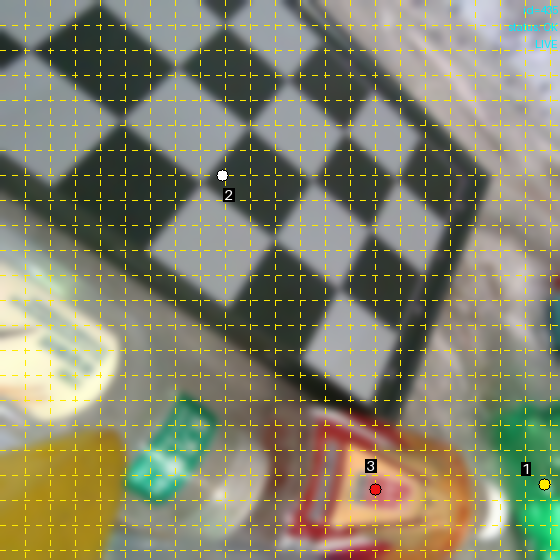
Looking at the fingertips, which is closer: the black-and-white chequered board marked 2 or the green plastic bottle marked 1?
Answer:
The black-and-white chequered board.
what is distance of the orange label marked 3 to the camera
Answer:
Roughly 187 millimetres.
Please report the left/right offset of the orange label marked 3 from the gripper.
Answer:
10 millimetres to the right.
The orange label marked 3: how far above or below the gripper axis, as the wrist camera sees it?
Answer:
87 millimetres down.
